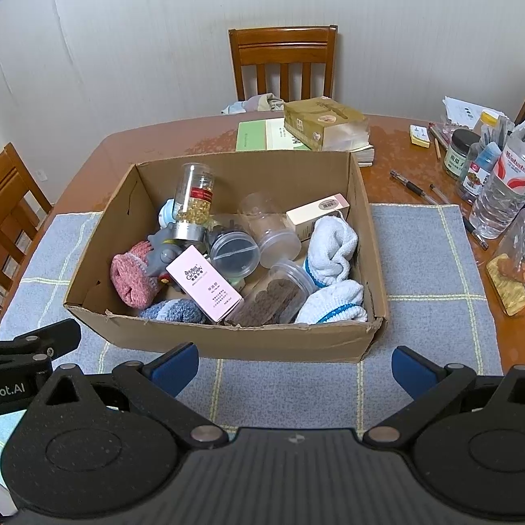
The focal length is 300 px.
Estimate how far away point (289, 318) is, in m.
0.305
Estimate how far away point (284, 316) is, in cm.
30.0
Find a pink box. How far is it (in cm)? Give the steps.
Location: (190, 270)
Edges: (190, 296), (217, 271)
Apparent span = sqrt((217 - 190)^2 + (296 - 271)^2) = 37 px
Actual span ≈ 3.8 cm
Distance = focal length * actual span / apparent span = 300 * 3.8 / 37 = 30.8 cm
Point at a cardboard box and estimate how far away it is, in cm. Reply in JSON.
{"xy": [296, 179], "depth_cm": 36.6}
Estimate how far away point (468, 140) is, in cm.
41.9
